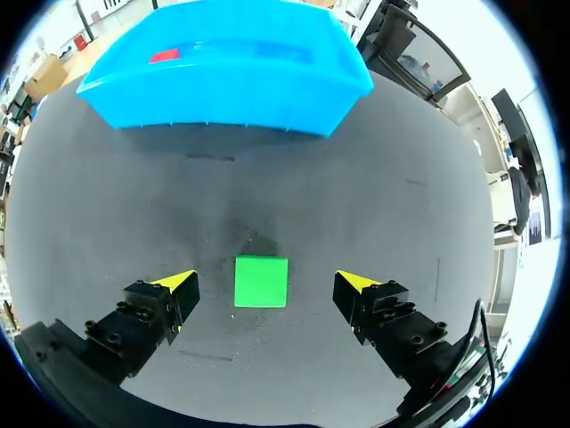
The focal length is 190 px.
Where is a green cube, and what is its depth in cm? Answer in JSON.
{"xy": [260, 287], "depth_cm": 9.4}
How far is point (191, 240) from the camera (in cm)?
12.0
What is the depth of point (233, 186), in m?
0.132
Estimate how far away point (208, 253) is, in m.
0.121
